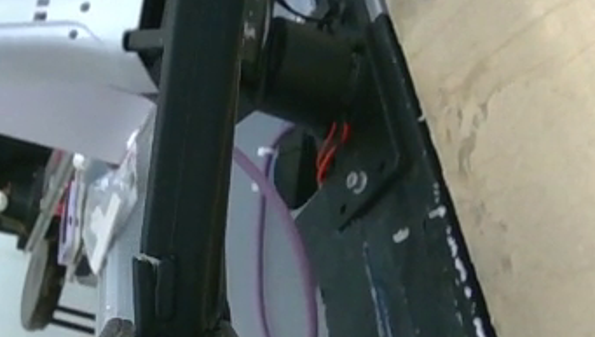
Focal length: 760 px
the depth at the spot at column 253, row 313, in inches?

Maybe 22.1 inches.

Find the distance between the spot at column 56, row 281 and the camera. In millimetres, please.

About 2038 millimetres from the camera.

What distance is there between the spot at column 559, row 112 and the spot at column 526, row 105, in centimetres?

Estimated: 2.3 centimetres.

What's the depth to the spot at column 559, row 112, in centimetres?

It's about 36.7 centimetres away.

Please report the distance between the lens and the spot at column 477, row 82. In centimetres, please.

That's 42.5 centimetres.

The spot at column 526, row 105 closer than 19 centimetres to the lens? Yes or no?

no

